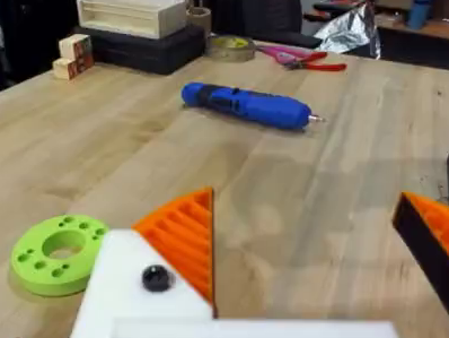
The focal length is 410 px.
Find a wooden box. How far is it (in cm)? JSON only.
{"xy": [135, 15], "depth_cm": 77.2}
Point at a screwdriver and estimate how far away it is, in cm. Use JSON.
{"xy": [281, 112], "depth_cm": 58.7}
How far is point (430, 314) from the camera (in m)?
0.344
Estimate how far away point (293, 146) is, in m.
0.573
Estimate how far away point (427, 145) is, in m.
0.585
